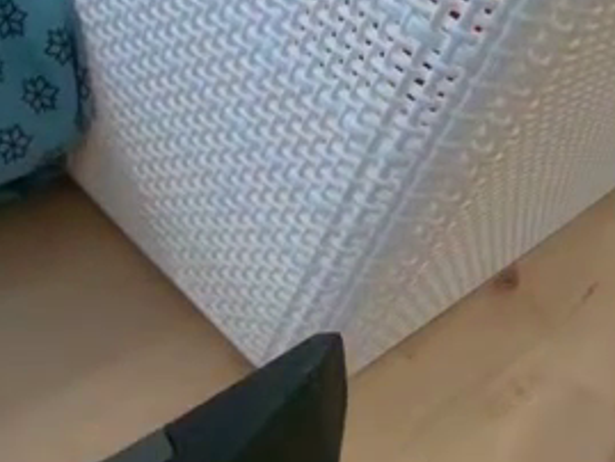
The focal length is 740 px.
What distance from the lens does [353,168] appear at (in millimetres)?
168

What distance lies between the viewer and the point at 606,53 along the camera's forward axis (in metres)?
0.17

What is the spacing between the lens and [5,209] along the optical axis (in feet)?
0.78

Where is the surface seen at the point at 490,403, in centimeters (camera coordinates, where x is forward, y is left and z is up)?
(23.1, -5.9, -5.6)

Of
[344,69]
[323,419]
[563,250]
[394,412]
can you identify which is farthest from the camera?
[563,250]

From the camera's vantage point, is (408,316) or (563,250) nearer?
(408,316)

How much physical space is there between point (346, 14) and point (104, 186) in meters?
0.11

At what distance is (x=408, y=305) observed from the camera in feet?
0.70

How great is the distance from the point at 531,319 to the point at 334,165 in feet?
0.43

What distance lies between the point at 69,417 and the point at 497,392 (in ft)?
0.41

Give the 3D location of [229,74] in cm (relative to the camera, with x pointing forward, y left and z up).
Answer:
(18.3, 1.7, 3.7)

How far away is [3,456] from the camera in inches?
7.07

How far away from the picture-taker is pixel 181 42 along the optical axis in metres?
0.19

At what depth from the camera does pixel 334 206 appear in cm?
17.6

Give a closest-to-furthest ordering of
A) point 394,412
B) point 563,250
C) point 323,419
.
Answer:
point 323,419, point 394,412, point 563,250

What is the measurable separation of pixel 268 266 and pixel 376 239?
1.35 inches

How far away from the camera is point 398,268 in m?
0.18

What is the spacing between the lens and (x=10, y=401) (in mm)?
190

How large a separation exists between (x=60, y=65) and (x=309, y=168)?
0.08m

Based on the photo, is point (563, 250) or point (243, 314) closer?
point (243, 314)

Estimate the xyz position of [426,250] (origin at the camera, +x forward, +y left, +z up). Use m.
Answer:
(0.187, -0.030, -0.005)

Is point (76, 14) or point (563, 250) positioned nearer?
point (76, 14)

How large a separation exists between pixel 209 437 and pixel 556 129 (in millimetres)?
140
